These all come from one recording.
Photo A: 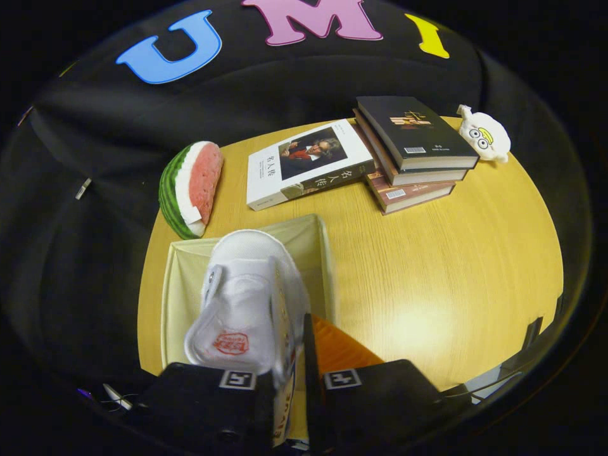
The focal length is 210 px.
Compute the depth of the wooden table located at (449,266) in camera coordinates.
Approx. 291 millimetres.
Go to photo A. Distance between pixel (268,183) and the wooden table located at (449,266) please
Approx. 393 millimetres.
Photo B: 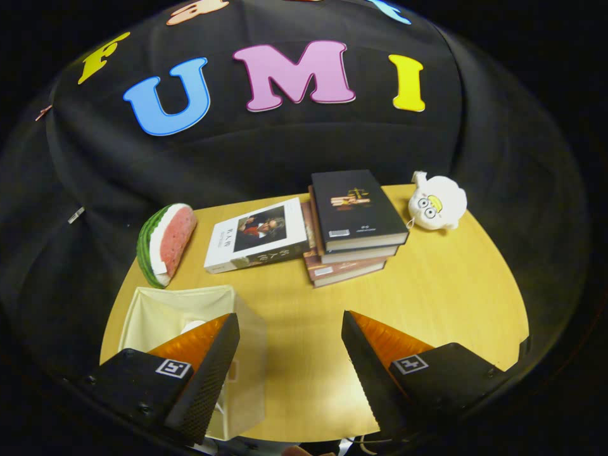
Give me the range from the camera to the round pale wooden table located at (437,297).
Approx. 353 millimetres.
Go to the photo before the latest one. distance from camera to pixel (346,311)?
Approx. 303 millimetres.
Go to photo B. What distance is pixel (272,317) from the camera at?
Approx. 379 millimetres.
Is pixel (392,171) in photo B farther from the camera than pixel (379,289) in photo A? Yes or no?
Yes.
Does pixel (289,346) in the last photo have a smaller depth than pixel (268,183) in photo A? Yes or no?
Yes.
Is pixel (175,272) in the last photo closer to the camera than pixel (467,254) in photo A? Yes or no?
No.
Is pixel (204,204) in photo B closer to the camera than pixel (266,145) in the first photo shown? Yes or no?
No.
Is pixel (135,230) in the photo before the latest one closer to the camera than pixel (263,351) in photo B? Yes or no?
No.
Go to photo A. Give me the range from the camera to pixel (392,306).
Approx. 288 millimetres.
